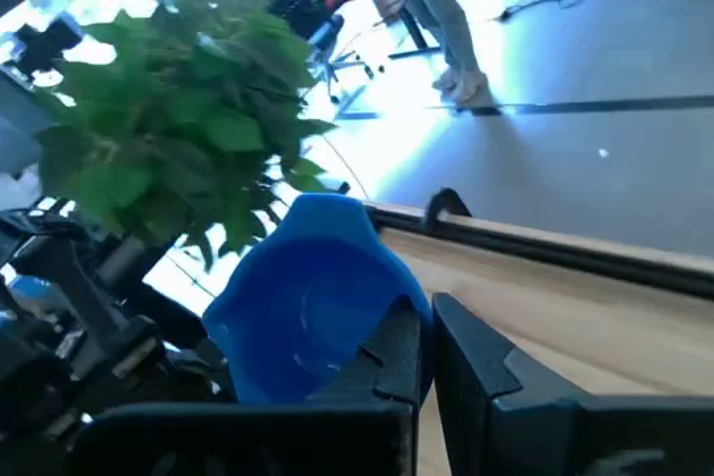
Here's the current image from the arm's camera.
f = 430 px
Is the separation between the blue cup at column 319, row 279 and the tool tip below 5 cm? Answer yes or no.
yes
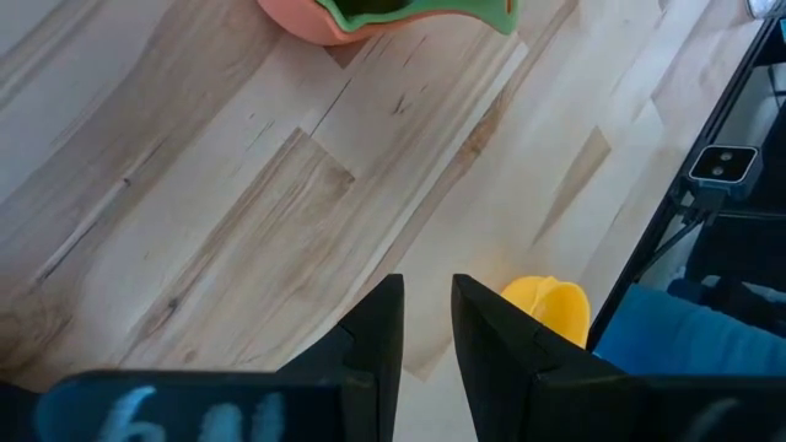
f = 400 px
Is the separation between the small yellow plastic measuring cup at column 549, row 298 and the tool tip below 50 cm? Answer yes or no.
yes
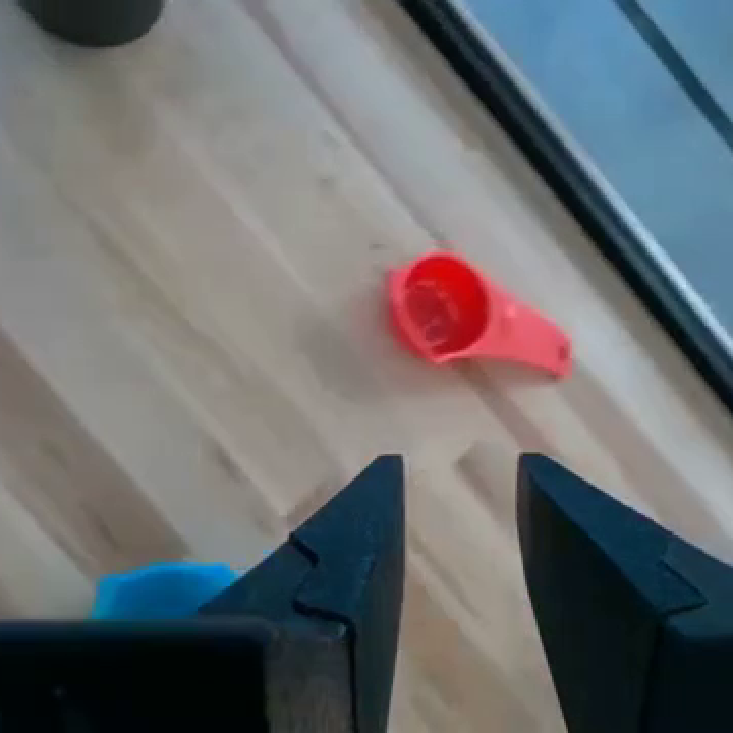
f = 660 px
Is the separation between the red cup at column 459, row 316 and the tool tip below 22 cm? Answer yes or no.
no
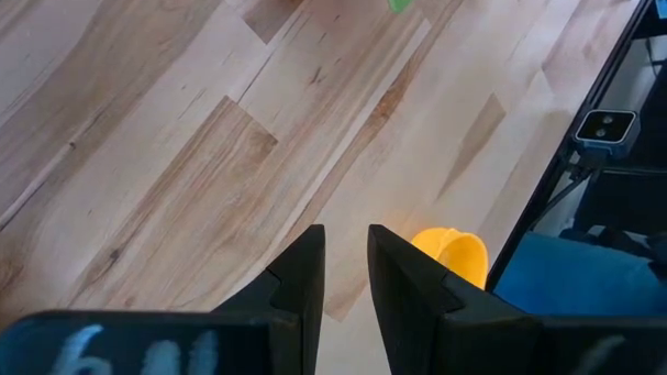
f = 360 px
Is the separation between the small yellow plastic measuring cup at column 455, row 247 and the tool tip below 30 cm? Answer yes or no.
yes
